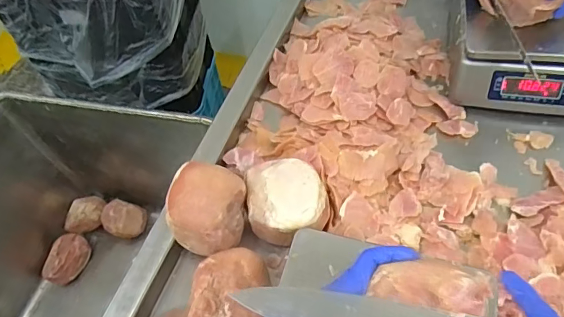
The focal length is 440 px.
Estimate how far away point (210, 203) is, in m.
0.528
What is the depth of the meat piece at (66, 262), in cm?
129.7
